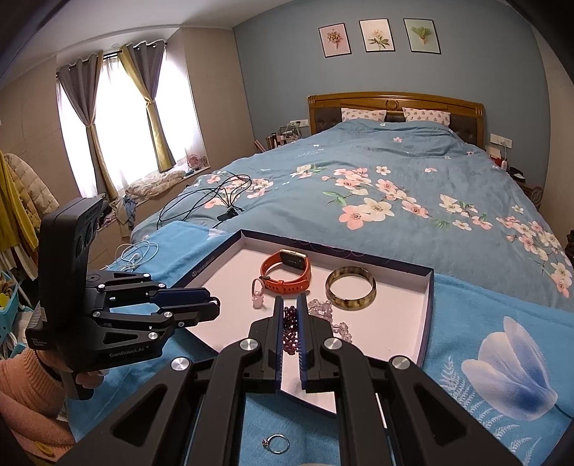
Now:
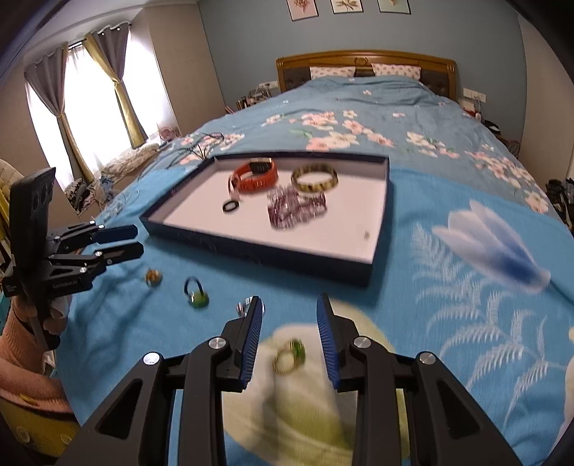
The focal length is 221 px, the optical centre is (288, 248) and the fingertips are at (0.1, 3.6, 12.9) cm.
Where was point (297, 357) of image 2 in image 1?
out of view
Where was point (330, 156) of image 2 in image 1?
[370, 259]
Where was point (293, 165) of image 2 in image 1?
[328, 262]
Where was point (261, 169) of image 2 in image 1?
[293, 262]
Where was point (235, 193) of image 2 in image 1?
[263, 296]
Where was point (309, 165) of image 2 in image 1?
[346, 267]
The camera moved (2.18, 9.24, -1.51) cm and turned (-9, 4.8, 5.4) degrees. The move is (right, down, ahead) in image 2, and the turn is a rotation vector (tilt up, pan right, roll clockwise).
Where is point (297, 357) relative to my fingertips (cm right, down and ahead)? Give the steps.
In image 1: out of view, so can't triangulate
Estimated depth ~ 13.4 cm
Right of the camera ~ 0.6 cm
Down from the camera ~ 7.3 cm
From the fingertips = (right, down, depth) - fingertips = (0.6, 7.3, 13.4) - (0.1, 3.6, 12.9) = (0.5, 3.7, 0.5) cm
Between the fingers? no
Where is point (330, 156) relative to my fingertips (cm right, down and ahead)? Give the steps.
In image 1: (370, 259)
Lens distortion: too large to triangulate
Estimated depth ~ 28.4 cm
Right of the camera ~ 5.9 cm
Down from the camera ~ -12.8 cm
From the fingertips = (right, down, depth) - fingertips = (5.9, -12.8, 28.4) - (0.1, 3.6, 12.9) = (5.8, -16.4, 15.5) cm
Between the fingers? no
